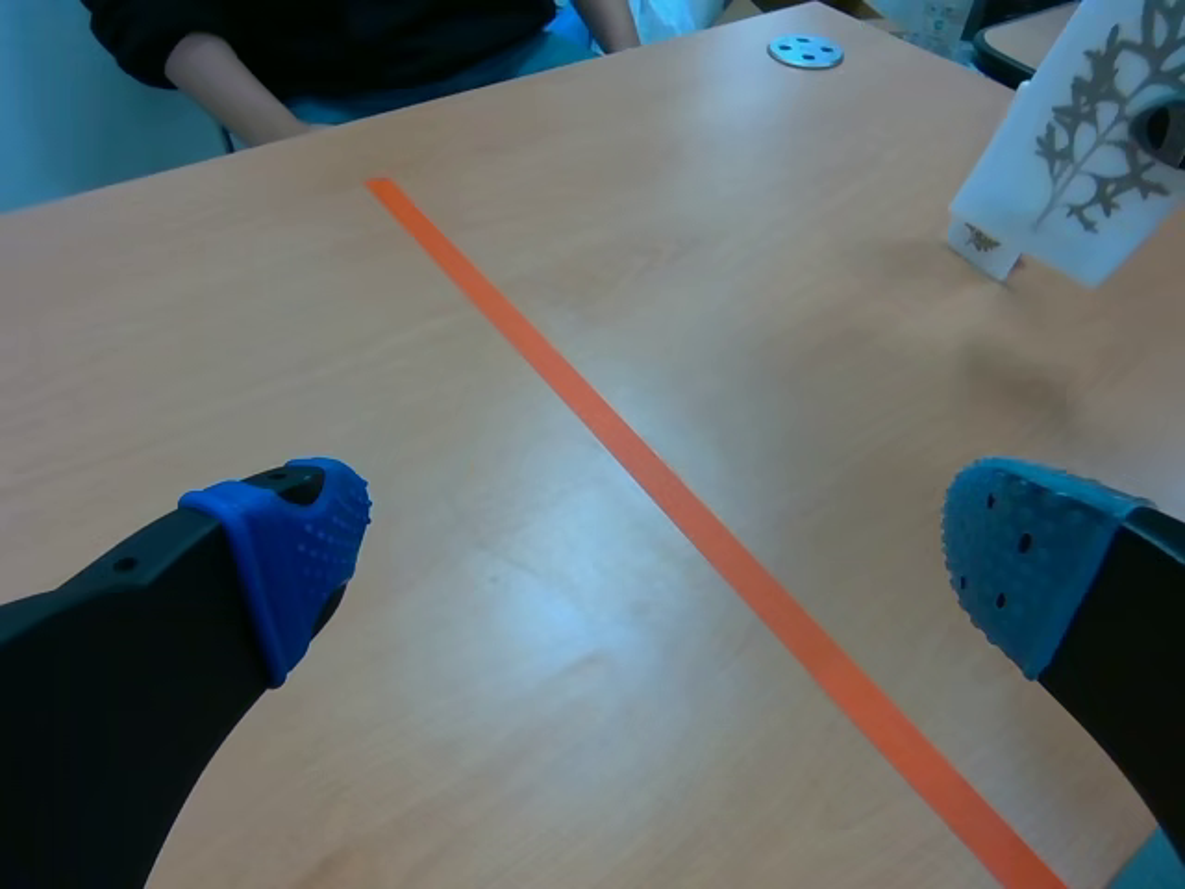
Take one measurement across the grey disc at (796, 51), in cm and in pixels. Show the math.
True size ≈ 7.9 cm
Edge pixels: (769, 51), (843, 51)
Apparent size = 843 - 769 = 74 px
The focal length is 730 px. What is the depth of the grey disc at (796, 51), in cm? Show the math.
Distance from the camera = focal length * true size / apparent size = 730 * 7.9 / 74 = 77.9 cm
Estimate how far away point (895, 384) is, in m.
0.440
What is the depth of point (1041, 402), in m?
0.434
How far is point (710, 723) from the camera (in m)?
0.306
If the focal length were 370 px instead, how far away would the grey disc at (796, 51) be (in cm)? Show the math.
Distance from the camera = focal length * true size / apparent size = 370 * 7.9 / 74 = 39.5 cm
